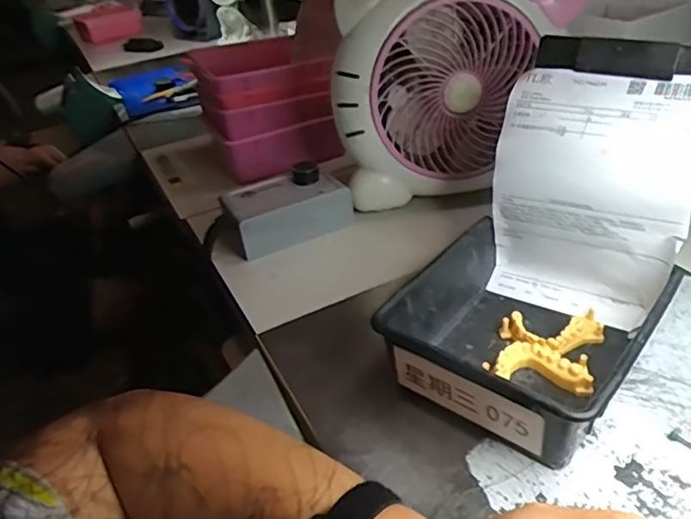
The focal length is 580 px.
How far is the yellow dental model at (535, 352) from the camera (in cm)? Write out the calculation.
Edges: (481, 365), (587, 365)
Actual size ≈ 8.3 cm
Size in pixels = 587 - 481 = 106 px
Distance = focal length * actual size / size in pixels = 580 * 8.3 / 106 = 45.4 cm
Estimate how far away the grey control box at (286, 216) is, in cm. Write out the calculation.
Edges: (232, 229), (348, 188)
Actual size ≈ 13.6 cm
Size in pixels = sqrt((348 - 232)^2 + (229 - 188)^2) = 123 px
Distance = focal length * actual size / size in pixels = 580 * 13.6 / 123 = 64.1 cm
